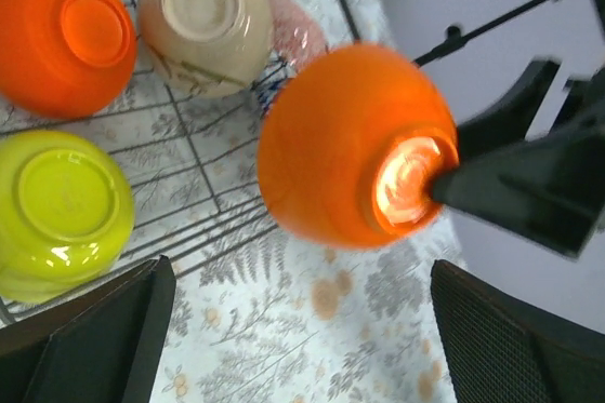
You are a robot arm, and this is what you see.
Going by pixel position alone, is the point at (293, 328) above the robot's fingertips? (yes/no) No
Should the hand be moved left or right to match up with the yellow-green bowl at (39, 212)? left
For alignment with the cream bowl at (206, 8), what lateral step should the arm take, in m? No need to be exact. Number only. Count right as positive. -0.07
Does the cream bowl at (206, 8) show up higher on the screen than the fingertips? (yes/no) Yes
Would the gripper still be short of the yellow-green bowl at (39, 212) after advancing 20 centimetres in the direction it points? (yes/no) No
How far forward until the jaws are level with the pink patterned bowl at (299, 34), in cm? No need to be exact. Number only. 31
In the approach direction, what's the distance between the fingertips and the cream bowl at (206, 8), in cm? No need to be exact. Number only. 25
